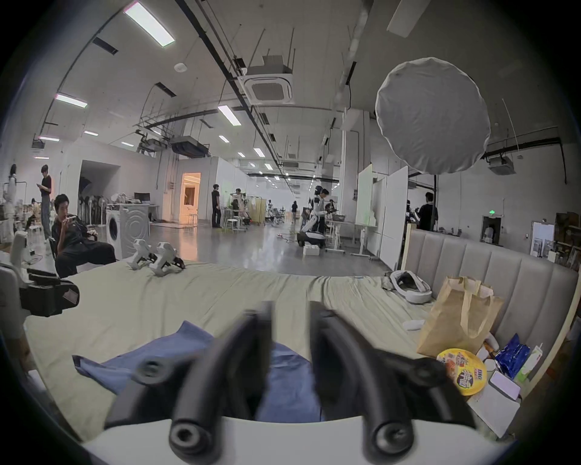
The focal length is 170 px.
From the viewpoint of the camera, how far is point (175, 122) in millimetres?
5217

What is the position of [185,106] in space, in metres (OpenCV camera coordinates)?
(-3.622, -4.368, 4.151)

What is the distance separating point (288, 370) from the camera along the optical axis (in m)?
0.32

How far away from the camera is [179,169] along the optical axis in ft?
21.39

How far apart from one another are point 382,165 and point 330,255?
16.300 ft

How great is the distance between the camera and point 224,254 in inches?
125.69

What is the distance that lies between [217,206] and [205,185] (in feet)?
4.94

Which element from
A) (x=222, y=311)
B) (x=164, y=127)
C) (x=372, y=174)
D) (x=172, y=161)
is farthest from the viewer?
(x=172, y=161)

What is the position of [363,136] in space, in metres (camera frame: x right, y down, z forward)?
(2.781, -3.676, 5.503)

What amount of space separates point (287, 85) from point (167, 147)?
6.25 m

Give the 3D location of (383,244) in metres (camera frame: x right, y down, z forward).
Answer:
(1.896, 0.233, 3.177)

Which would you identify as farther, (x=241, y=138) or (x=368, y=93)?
(x=241, y=138)

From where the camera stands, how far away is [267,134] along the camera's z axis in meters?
6.74

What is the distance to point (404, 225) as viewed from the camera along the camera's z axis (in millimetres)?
2346

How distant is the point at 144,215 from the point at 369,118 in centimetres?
783.0

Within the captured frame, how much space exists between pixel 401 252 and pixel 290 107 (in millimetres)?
6267

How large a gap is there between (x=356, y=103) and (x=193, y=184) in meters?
7.38

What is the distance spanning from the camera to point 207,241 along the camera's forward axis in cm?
411.7

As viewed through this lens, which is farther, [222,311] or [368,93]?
[368,93]

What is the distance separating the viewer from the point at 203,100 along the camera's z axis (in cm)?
394.2

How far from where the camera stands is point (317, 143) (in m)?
7.14

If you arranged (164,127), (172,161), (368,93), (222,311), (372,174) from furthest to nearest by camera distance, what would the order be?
(172,161) → (164,127) → (368,93) → (372,174) → (222,311)

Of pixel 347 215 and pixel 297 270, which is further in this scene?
pixel 347 215
